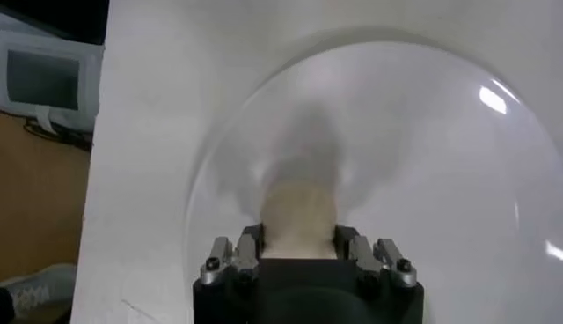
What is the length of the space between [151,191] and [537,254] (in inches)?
13.39

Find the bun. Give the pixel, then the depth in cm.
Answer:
(299, 211), 22.9 cm

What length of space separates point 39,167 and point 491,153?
121.7 cm

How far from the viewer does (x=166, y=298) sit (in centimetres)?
24.1

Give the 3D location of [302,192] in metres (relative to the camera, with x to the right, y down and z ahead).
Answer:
(0.014, 0.024, 0.235)

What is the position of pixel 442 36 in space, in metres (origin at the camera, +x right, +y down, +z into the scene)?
(0.138, -0.111, 0.251)

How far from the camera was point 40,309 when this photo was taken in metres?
0.881

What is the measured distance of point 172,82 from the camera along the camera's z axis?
9.38 inches

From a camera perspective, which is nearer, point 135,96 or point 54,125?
point 135,96

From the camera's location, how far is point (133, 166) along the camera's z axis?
23.8 cm

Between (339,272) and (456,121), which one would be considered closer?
(339,272)

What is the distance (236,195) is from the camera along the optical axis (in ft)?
0.752

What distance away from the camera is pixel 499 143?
0.244 m

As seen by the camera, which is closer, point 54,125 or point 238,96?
point 238,96

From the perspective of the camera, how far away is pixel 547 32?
0.257 metres

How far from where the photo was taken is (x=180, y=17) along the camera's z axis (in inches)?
9.35

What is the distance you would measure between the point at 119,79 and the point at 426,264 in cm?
30.5

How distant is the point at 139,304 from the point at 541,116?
390mm
